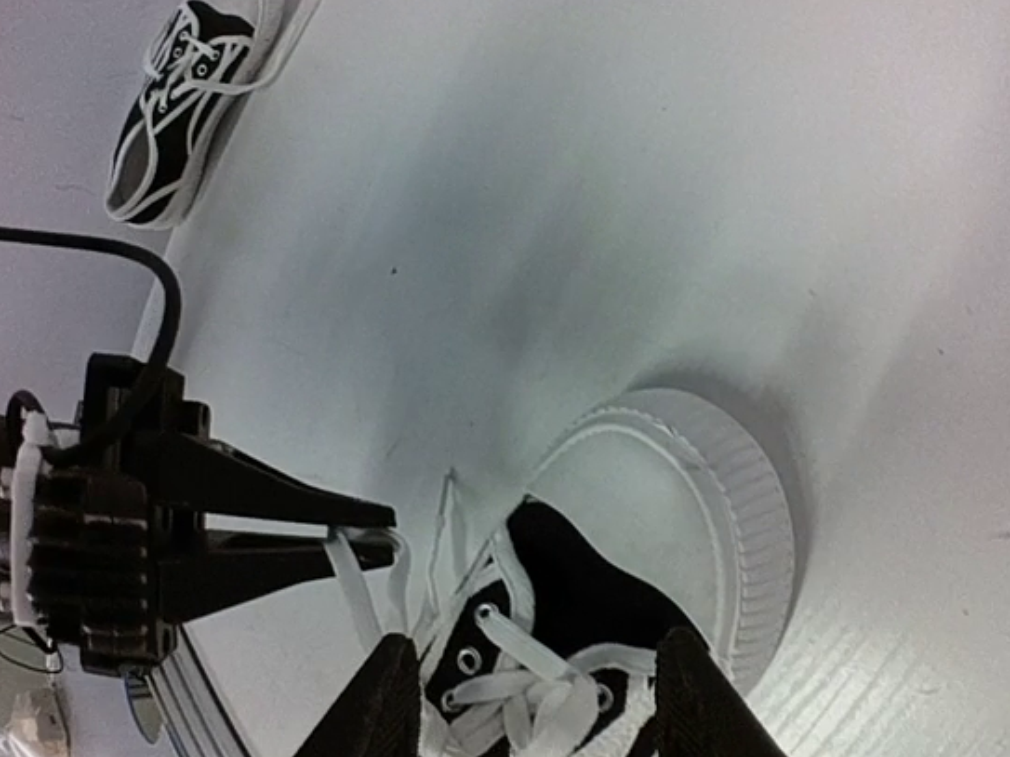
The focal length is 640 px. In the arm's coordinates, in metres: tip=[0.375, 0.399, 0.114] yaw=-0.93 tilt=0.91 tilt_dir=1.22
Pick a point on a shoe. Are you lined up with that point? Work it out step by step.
Shoe: at (691, 510)
Going straight down, the gripper lands at: (718, 590)
Offset right in the picture ≈ -0.006 m
Offset up in the picture ≈ 0.022 m
Picture right, in the arm's axes = (cos(yaw), sin(yaw)) = (cos(-0.93), sin(-0.93)) = (0.598, -0.802)
Picture up, in the arm's axes = (-sin(yaw), cos(yaw)) = (0.802, 0.598)
Move = offset right × picture right + offset up × picture up = -0.006 × (0.598, -0.802) + 0.022 × (0.802, 0.598) = (0.014, 0.018) m
Goal = tip + move = (0.375, 0.399) + (0.014, 0.018) = (0.389, 0.417) m
Length of the move = √(0.014² + 0.018²) = 0.023 m
Lined up (within 0.02 m)? 0.023 ≥ 0.02, so no
